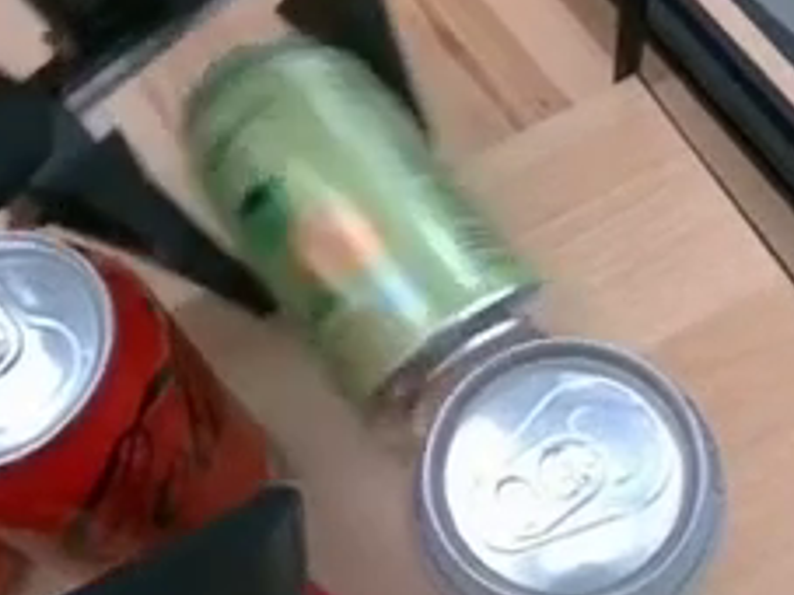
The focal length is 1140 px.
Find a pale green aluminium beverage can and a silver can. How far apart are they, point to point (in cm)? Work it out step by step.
Pale green aluminium beverage can: at (393, 271), depth: about 27.7 cm
Silver can: at (571, 460), depth: about 22.4 cm
Offset in the image plane: about 5.9 cm
Depth offset = 27.7 - 22.4 = 5.3 cm
Straight-line distance = sqrt(offset in the image plane^2 + depth offset^2) = sqrt(5.9^2 + 5.3^2) = 7.9 cm
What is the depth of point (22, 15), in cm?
48.1
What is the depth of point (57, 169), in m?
0.292
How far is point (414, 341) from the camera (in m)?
0.273
